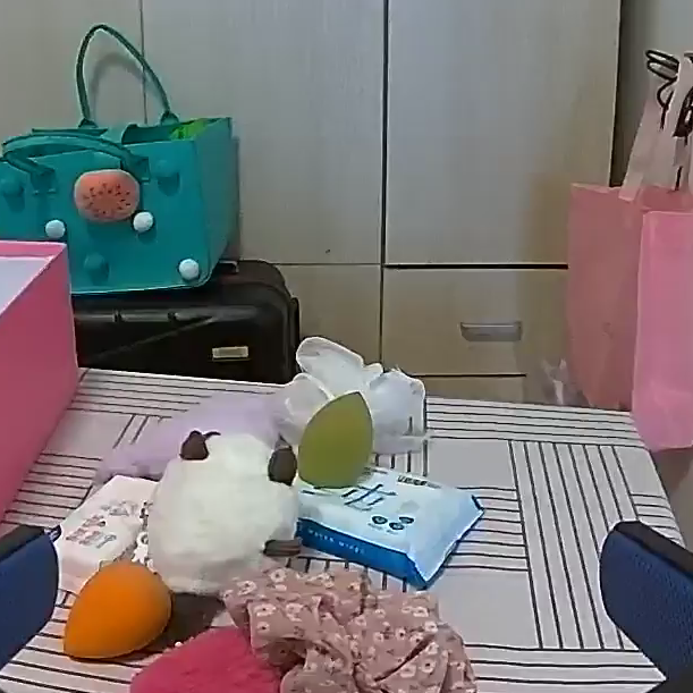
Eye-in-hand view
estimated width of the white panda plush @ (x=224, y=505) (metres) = 0.071
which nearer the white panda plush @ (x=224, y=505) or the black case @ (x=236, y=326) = white panda plush
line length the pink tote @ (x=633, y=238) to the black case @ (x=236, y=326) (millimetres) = 515
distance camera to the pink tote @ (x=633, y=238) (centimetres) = 86.2
